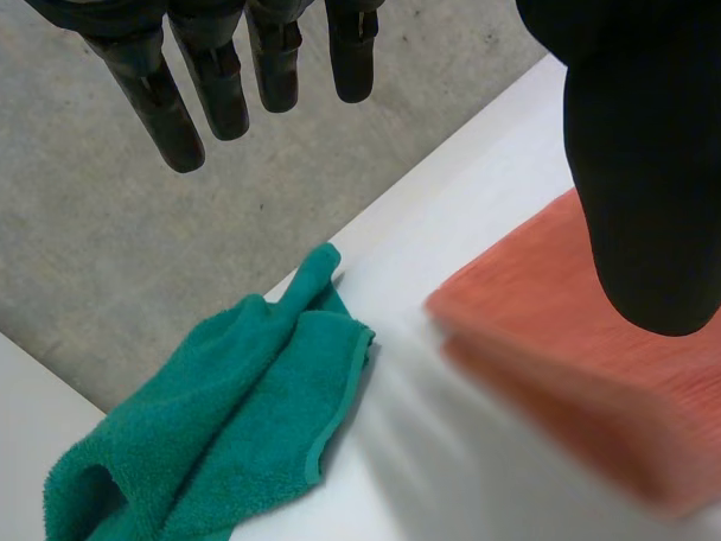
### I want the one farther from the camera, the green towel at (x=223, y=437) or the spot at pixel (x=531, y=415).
the green towel at (x=223, y=437)

